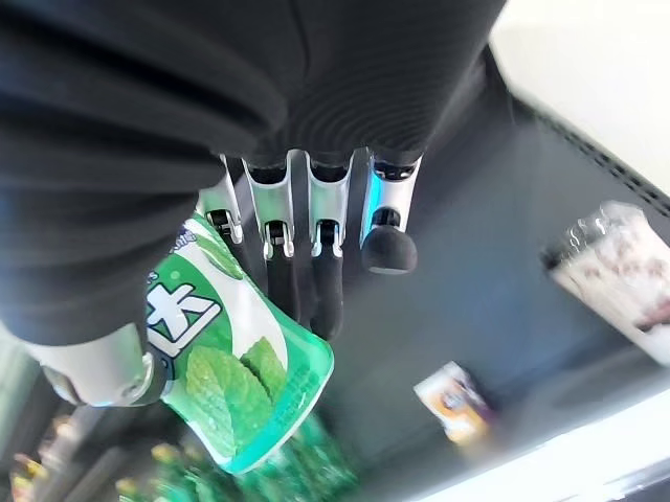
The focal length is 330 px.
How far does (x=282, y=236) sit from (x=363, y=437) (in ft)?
2.106

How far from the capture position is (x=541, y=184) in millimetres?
506

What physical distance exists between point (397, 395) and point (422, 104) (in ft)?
2.126

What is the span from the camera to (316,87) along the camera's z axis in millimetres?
66

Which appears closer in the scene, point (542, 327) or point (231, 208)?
point (231, 208)

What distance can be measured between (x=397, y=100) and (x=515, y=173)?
0.554 metres

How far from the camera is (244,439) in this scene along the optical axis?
0.108m

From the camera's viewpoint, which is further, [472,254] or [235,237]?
[472,254]

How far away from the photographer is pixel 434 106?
0.253 ft

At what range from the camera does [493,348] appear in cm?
54.8

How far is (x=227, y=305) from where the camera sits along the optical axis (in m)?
0.116

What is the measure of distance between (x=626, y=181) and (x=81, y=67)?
59.3 cm

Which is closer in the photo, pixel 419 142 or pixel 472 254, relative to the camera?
pixel 419 142

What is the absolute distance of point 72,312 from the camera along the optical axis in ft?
0.208

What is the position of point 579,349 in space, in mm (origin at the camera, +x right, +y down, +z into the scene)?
(371, 115, 468)

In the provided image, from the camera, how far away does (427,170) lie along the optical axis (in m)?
0.596

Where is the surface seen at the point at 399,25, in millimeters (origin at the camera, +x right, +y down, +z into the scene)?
(13, -40, 54)

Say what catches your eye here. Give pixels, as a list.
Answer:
- green mint container (246,382)
